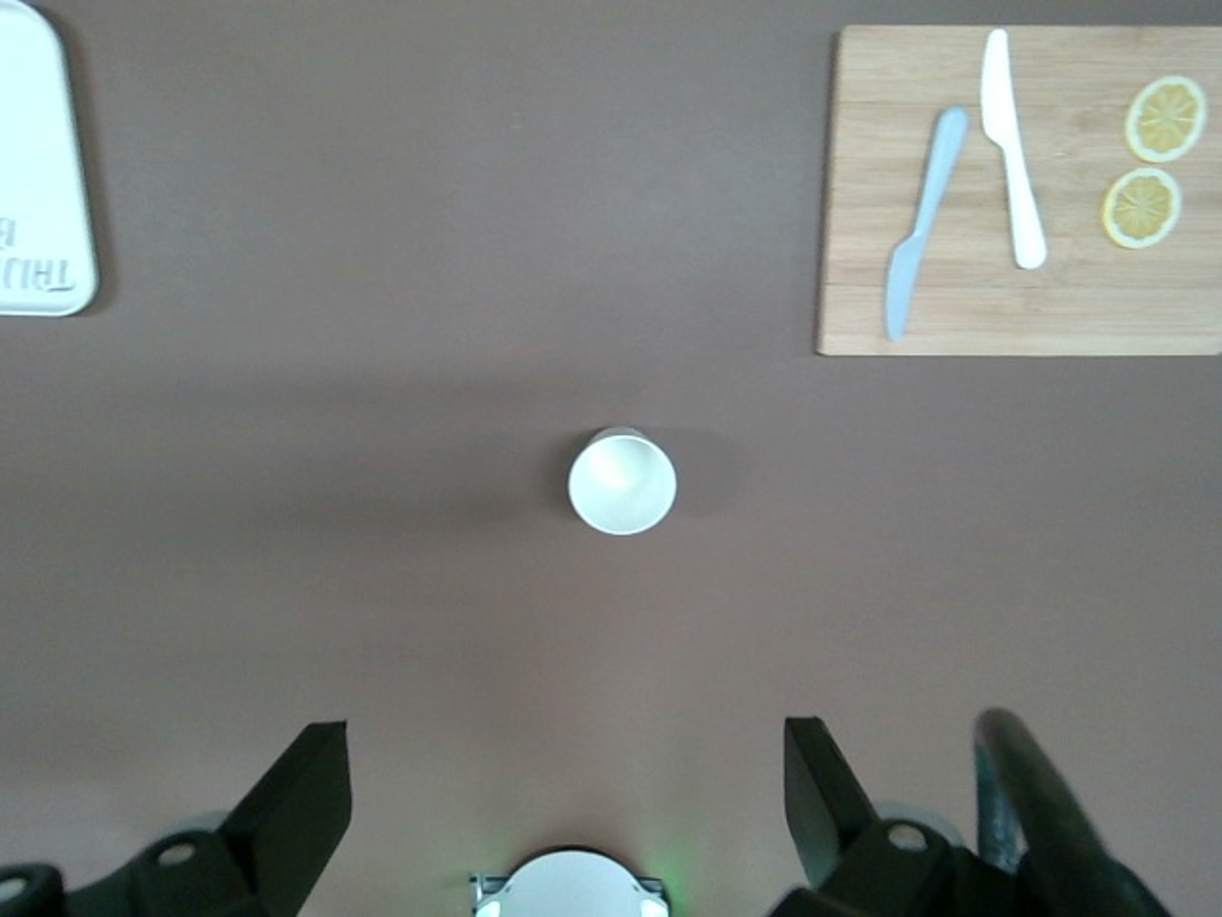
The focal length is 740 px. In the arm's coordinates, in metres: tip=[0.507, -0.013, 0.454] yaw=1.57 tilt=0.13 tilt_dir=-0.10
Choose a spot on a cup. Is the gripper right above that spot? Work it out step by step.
Cup: pixel (621, 478)
Going straight down, the gripper lands at: (603, 401)
Offset right in the image ≈ 0.014 m
Offset up in the image ≈ -0.060 m
Image right, in the arm's axes = (cos(yaw), sin(yaw)) = (cos(1.57), sin(1.57)) = (0.001, 1.000)
Image up, in the arm's axes = (-sin(yaw), cos(yaw)) = (-1.000, 0.001)
Move = offset right × image right + offset up × image up = 0.014 × (0.001, 1.000) + (-0.060) × (-1.000, 0.001) = (0.060, 0.014) m
Target = tip + move = (0.507, -0.013) + (0.060, 0.014) = (0.567, 0.001) m
Distance to move = √(0.060² + 0.014²) = 0.062 m
Lined up (within 0.02 m)? 0.062 ≥ 0.02, so no
